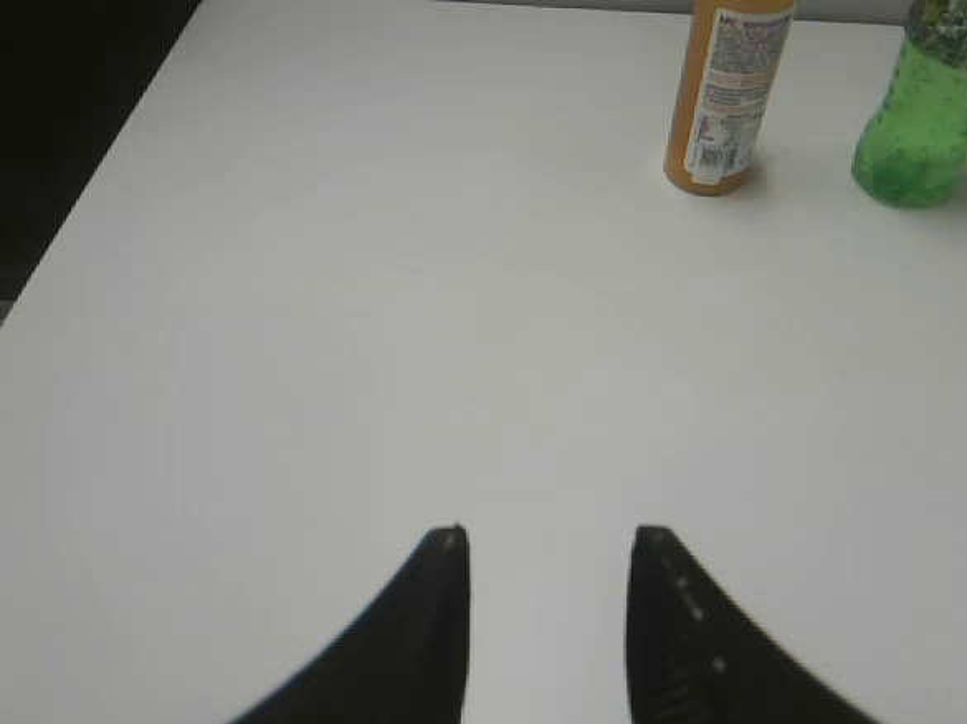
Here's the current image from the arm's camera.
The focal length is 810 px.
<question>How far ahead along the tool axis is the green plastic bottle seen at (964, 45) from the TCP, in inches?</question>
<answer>Roughly 13in.</answer>
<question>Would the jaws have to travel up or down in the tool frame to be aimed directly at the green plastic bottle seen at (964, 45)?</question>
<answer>Up.</answer>
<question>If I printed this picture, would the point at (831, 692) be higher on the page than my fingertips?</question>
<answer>No.</answer>
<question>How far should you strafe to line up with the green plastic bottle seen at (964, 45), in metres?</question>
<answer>0.21m right.</answer>
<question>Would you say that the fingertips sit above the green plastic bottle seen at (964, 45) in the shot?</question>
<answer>No.</answer>
